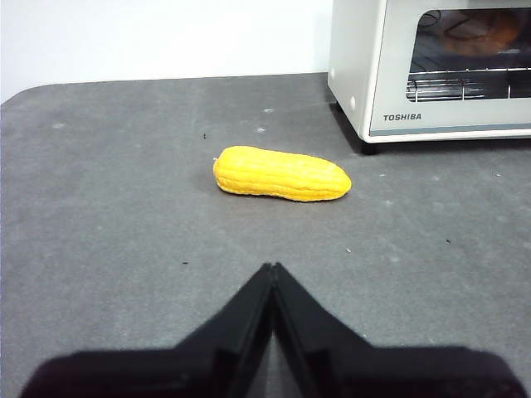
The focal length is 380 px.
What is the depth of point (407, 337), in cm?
24.1
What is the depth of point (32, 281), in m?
0.287
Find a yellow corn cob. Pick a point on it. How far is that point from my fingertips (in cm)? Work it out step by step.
Where the fingertips would meet: pixel (274, 289), depth ≈ 12.3 cm
Yellow corn cob: pixel (246, 170), depth ≈ 35.7 cm
Ahead = object depth − fingertip depth = 35.7 − 12.3 = 23.4 cm
Right of the fingertips ≈ -2.6 cm
Down from the fingertips ≈ -5.7 cm
Distance = √(ahead² + right² + down²) = √(23.4² + (-2.6)² + (-5.7)²) = 24.2 cm
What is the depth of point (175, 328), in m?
0.249
